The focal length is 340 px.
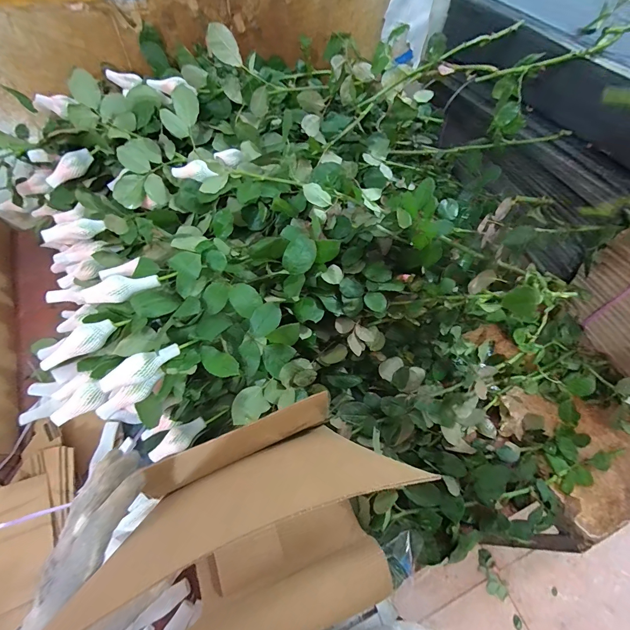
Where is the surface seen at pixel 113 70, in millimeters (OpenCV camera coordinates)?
(-372, -451, 625)

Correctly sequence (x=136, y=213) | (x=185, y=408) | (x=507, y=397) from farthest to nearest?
(x=507, y=397), (x=136, y=213), (x=185, y=408)

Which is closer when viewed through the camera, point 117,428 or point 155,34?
point 117,428

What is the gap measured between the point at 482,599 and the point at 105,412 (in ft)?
4.71

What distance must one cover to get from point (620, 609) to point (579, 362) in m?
1.23

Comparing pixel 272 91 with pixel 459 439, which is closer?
pixel 459 439

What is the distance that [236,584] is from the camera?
16.37 inches

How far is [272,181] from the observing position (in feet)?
1.80

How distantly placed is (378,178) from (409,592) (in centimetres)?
131.7

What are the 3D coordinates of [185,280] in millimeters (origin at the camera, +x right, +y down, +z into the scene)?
(-167, -45, 436)

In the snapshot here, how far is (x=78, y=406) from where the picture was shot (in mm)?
414

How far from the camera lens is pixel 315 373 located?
1.764 ft

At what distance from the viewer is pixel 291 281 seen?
469 millimetres

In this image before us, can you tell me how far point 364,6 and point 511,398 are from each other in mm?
857

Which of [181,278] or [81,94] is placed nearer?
[181,278]

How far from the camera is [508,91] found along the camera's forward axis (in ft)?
1.89

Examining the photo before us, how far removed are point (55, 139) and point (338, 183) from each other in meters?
0.48

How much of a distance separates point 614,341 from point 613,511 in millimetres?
315

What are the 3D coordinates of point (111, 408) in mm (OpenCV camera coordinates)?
(-248, 113, 412)

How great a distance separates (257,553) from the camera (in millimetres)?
429

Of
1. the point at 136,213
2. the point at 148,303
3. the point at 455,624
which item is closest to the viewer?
the point at 148,303

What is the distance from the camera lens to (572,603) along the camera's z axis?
118.9 centimetres

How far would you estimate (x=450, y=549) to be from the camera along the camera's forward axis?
0.49m
